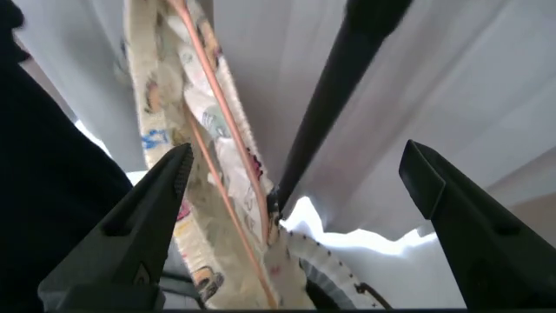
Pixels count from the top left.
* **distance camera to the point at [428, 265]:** 111 cm
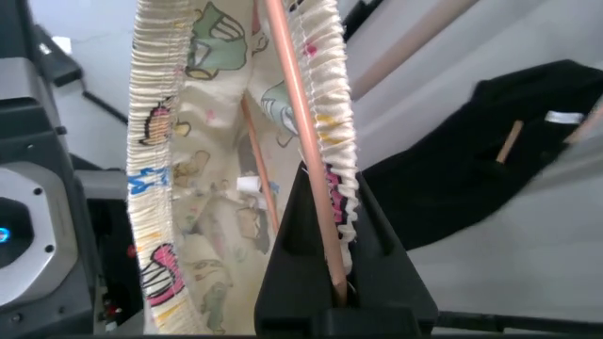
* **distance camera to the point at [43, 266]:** 29 cm
